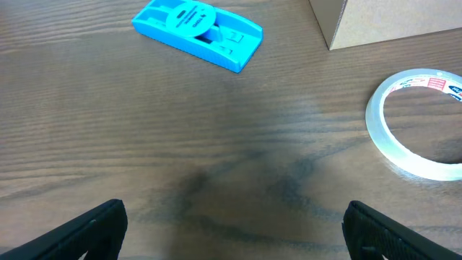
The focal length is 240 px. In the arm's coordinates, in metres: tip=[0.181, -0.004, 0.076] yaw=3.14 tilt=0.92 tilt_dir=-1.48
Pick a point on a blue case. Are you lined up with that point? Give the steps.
Blue case: pixel (193, 26)
Going straight down, the gripper lands at: (245, 228)
Offset right in the image ≈ -0.047 m
Offset up in the image ≈ 0.186 m
Image right, in the arm's axes = (cos(yaw), sin(yaw)) = (cos(3.14), sin(3.14)) = (-1.000, 0.002)
Image up, in the arm's axes = (-sin(yaw), cos(yaw)) = (-0.002, -1.000)
Move = offset right × image right + offset up × image up = -0.047 × (-1.000, 0.002) + 0.186 × (-0.002, -1.000) = (0.047, -0.186) m
Goal = tip + move = (0.181, -0.004) + (0.047, -0.186) = (0.228, -0.190) m
Distance to move = √(0.047² + (-0.186)²) = 0.192 m
Lined up (within 0.02 m)? 0.192 ≥ 0.02, so no
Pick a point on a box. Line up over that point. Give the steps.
Box: pixel (358, 22)
Going straight down, the gripper lands at: (245, 228)
Offset right in the image ≈ 0.109 m
Offset up in the image ≈ 0.170 m
Image right, in the arm's axes = (cos(yaw), sin(yaw)) = (cos(3.14), sin(3.14)) = (-1.000, 0.002)
Image up, in the arm's axes = (-sin(yaw), cos(yaw)) = (-0.002, -1.000)
Move = offset right × image right + offset up × image up = 0.109 × (-1.000, 0.002) + 0.170 × (-0.002, -1.000) = (-0.109, -0.170) m
Goal = tip + move = (0.181, -0.004) + (-0.109, -0.170) = (0.072, -0.174) m
Distance to move = √((-0.109)² + (-0.170)²) = 0.202 m
Lined up before moving (within 0.02 m)? 0.202 ≥ 0.02, so no
